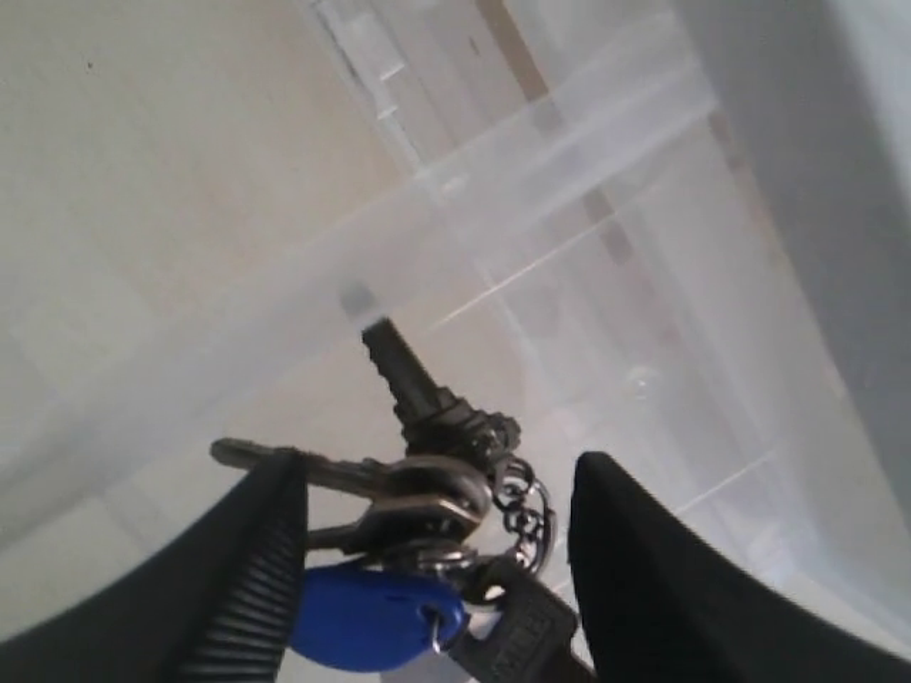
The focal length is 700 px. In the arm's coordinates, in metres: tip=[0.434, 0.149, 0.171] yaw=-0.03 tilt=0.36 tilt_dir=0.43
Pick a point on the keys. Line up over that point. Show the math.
Keys: at (427, 491)
Where the gripper would land: (421, 462)
Error right in the image ≈ 0.001 m
Error up in the image ≈ -0.006 m
Image right, in the arm's axes = (cos(yaw), sin(yaw)) = (cos(-0.03), sin(-0.03)) = (1.000, -0.030)
Image up, in the arm's axes = (-sin(yaw), cos(yaw)) = (0.030, 1.000)
Move = error right × image right + error up × image up = 0.001 × (1.000, -0.030) + (-0.006) × (0.030, 1.000) = (0.001, -0.006) m
Goal = tip + move = (0.434, 0.149) + (0.001, -0.006) = (0.435, 0.143) m
Length of the move = √(0.001² + (-0.006)²) = 0.006 m
Lined up already (within 0.02 m)? 0.006 < 0.02, so yes
